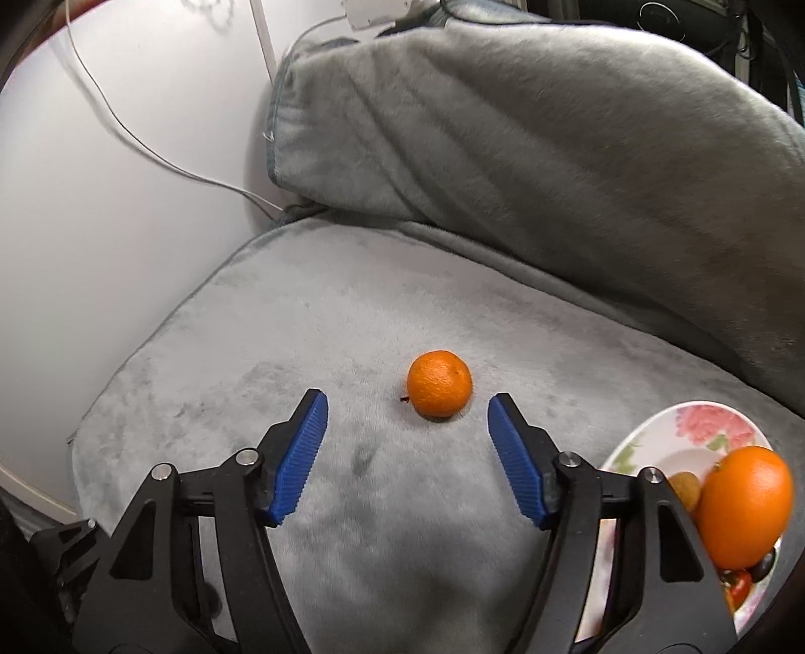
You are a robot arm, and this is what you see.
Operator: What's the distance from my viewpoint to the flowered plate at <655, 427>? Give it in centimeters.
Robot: about 11.3 centimeters
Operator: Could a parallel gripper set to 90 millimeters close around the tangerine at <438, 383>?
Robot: yes
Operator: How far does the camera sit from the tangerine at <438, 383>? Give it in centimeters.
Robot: about 15.8 centimeters
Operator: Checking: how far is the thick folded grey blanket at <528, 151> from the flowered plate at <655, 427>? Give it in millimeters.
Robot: about 174 millimeters
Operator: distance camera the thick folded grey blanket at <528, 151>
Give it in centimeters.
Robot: about 16.1 centimeters
